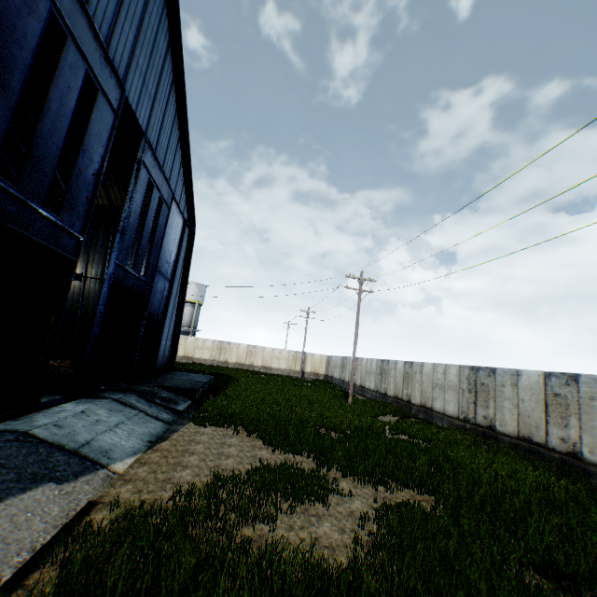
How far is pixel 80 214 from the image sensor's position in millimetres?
8977

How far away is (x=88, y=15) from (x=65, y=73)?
192 centimetres

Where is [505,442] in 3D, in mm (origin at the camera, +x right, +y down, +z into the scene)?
(9101, 6348, 13148)

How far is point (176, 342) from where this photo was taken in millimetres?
23156

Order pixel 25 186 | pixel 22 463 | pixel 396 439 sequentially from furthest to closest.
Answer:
pixel 396 439 → pixel 25 186 → pixel 22 463

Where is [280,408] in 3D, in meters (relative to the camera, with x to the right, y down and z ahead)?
(-0.97, 5.87, 15.98)

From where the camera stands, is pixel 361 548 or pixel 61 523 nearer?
pixel 61 523

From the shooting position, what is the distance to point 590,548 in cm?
564

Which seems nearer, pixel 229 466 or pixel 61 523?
pixel 61 523

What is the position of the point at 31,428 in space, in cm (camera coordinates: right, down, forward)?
(-614, 299, 686)

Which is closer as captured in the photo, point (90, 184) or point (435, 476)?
point (435, 476)

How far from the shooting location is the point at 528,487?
8297 millimetres

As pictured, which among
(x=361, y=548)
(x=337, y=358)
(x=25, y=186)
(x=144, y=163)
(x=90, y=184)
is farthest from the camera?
(x=337, y=358)

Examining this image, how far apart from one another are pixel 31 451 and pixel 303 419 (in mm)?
9565

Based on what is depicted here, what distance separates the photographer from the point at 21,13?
19.9ft

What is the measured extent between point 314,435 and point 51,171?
11787mm

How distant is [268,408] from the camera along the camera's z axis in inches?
584

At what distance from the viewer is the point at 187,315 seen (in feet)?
160

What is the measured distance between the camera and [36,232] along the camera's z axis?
7383mm

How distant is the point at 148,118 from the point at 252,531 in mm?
15081

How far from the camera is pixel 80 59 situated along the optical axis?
26.0 feet

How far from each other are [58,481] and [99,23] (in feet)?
39.0

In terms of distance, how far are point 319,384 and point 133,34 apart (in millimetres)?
30015
